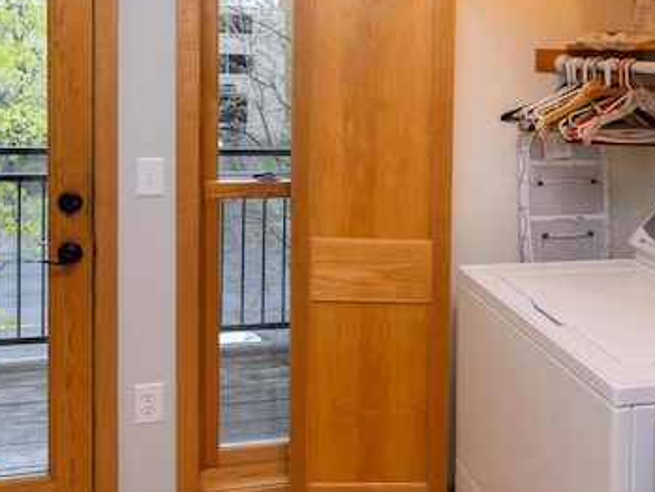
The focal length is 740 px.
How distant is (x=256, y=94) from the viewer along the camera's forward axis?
2.37 meters

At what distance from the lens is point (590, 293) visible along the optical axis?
196 cm

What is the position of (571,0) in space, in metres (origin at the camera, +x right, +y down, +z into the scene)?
(0.80, -0.81, 2.40)

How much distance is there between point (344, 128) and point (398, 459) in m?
1.04

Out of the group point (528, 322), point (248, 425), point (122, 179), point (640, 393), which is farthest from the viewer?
point (248, 425)

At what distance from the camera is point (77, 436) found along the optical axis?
2293 mm

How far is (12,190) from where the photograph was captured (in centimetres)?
217

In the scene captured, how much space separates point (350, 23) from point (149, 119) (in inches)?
26.0

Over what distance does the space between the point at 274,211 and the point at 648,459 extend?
4.53 feet

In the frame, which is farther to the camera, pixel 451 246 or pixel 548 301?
pixel 451 246

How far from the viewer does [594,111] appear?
219 cm

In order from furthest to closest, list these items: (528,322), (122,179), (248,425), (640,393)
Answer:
(248,425), (122,179), (528,322), (640,393)

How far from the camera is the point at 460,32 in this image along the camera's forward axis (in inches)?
91.9

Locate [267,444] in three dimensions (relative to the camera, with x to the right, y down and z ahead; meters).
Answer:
(-0.21, 0.67, 2.59)

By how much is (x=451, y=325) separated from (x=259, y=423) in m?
0.74

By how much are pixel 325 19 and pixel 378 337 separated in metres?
0.97

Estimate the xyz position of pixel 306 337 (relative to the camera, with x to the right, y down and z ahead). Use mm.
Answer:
(-64, 272, 2264)

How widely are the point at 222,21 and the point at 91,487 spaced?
1.51 meters

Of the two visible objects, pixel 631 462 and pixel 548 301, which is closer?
pixel 631 462

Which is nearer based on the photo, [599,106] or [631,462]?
[631,462]

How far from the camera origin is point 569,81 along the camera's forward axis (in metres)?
2.32

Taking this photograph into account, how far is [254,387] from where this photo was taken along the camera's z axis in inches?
102

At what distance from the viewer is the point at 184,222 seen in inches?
88.8
